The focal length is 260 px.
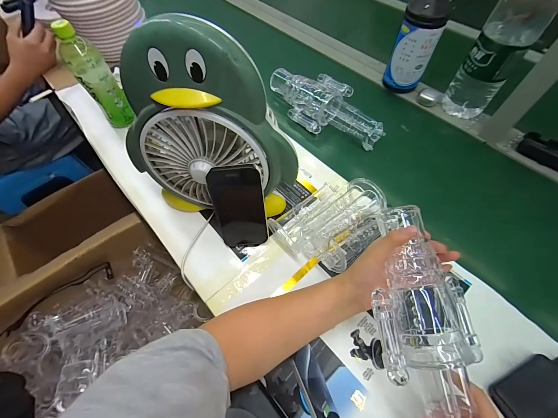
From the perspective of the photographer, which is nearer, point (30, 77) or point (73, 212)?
point (30, 77)

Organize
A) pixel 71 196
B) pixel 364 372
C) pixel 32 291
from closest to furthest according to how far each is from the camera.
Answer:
pixel 364 372
pixel 32 291
pixel 71 196

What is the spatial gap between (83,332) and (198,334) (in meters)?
0.474

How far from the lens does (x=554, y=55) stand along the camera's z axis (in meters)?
0.423

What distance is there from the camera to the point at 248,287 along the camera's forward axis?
1.373ft

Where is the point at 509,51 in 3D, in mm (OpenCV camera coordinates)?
(420, -287, 471)

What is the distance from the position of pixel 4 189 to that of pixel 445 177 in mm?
1404

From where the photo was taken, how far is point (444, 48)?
0.730 m

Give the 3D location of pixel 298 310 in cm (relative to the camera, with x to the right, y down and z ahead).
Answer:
(2.5, 13.0, 33.0)

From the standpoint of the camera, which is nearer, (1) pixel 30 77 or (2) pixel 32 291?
(2) pixel 32 291

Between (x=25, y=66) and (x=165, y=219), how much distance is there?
0.664 m

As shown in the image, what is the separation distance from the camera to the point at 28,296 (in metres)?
0.562

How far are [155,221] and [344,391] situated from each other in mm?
403

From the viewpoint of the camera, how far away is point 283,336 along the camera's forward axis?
0.322 metres

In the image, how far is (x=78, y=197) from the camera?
0.999m

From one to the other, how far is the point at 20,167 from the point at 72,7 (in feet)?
1.870

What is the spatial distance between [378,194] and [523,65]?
41.4 cm

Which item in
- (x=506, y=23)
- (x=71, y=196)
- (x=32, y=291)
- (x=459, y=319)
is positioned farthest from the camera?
(x=71, y=196)

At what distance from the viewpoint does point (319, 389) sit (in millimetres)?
341

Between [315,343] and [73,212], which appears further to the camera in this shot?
[73,212]

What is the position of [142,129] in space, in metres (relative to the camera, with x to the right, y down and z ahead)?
(-0.181, -0.105, 0.343)

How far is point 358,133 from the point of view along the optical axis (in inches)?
22.01

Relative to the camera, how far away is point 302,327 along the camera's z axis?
32.7 centimetres
